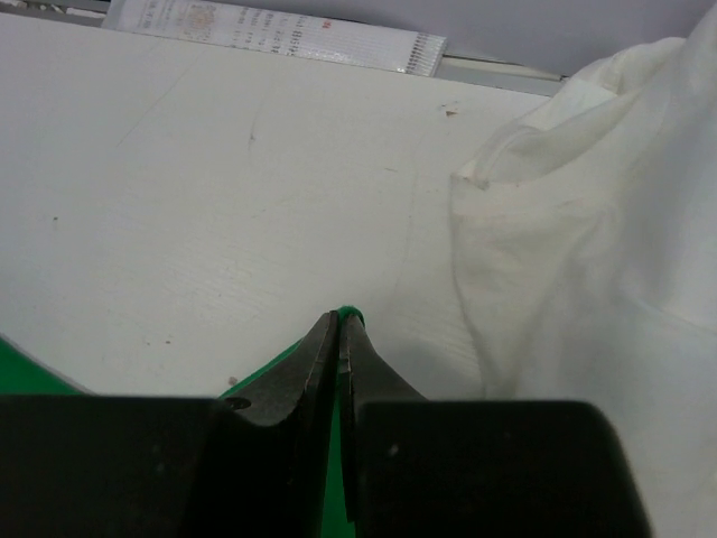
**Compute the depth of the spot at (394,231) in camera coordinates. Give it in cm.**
I'd say 25.5 cm.

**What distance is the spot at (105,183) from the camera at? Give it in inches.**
I'd estimate 13.1 in.

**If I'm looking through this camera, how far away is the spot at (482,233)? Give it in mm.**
The camera is 223 mm from the spot at (482,233).

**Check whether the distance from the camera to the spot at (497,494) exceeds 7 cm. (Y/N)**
N.

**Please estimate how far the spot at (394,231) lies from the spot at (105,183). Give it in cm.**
Around 23.2 cm, point to point.

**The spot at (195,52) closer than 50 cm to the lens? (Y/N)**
Y.

